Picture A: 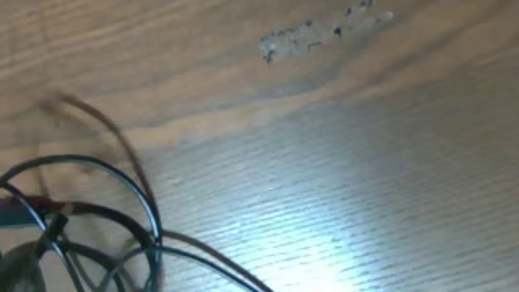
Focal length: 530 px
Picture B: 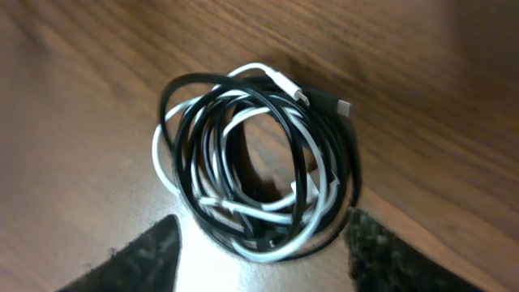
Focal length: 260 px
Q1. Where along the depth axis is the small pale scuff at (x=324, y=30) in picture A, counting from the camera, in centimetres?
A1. 30.7

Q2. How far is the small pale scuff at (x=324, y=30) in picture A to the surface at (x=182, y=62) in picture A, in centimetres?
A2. 8.9

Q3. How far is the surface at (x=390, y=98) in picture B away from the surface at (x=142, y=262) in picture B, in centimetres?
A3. 15.7

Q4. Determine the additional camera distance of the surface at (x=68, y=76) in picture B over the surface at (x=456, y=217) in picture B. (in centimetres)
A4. 5.2

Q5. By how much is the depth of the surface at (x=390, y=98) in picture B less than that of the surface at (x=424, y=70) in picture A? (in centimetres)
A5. 14.3

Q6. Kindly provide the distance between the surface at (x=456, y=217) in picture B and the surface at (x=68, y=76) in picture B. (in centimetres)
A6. 29.1

